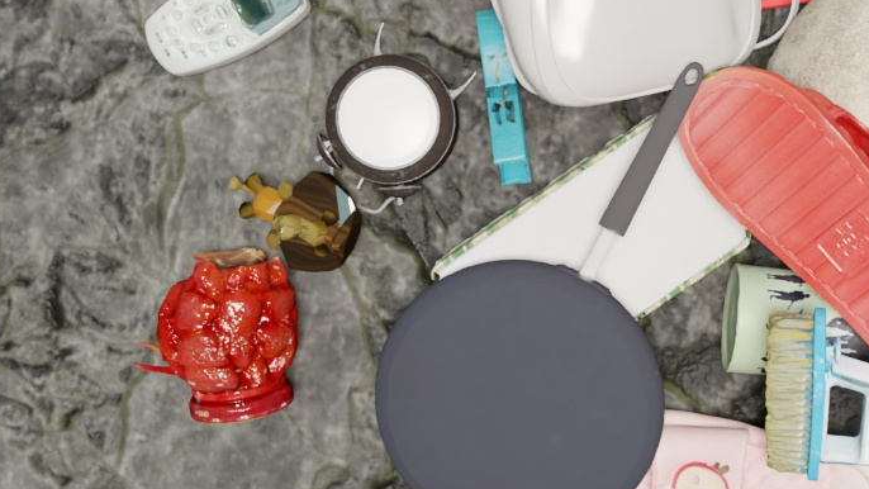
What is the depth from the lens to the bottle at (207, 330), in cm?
79.4
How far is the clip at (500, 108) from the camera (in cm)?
79.3
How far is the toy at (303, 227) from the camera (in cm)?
80.5
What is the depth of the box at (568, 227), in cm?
81.3
